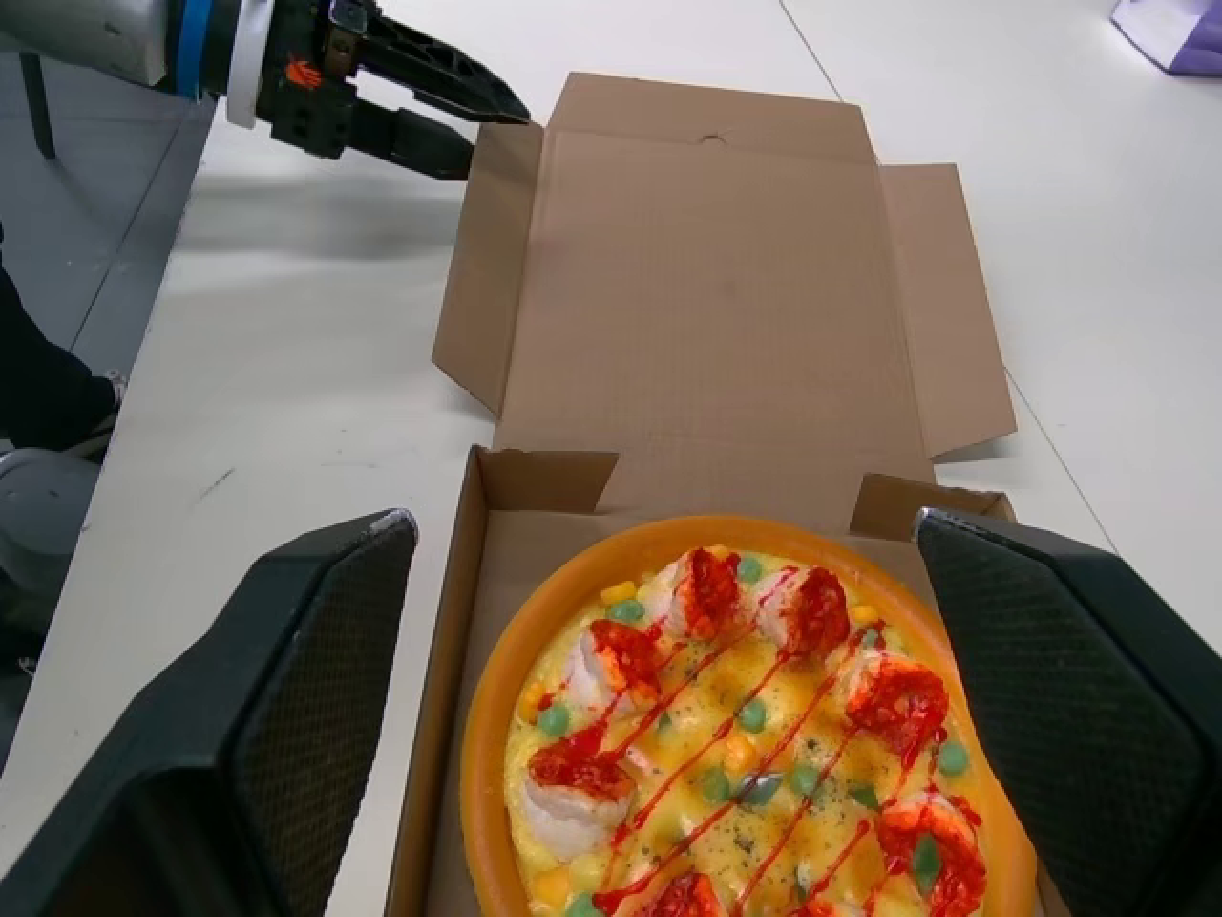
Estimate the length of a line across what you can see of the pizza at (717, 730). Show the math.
Real span ≈ 14.4 cm
Opposite edges: (510, 730), (959, 730)
Apparent span = 959 − 510 = 449 px
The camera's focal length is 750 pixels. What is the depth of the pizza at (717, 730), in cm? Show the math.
Depth = focal length × real span ÷ apparent span = 750 × 14.4 ÷ 449 = 24.1 cm
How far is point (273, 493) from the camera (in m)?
0.31
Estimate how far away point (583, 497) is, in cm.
29.5
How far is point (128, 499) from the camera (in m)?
0.30
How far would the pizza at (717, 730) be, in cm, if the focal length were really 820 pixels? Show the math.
Depth = focal length × real span ÷ apparent span = 820 × 14.4 ÷ 449 = 26.3 cm
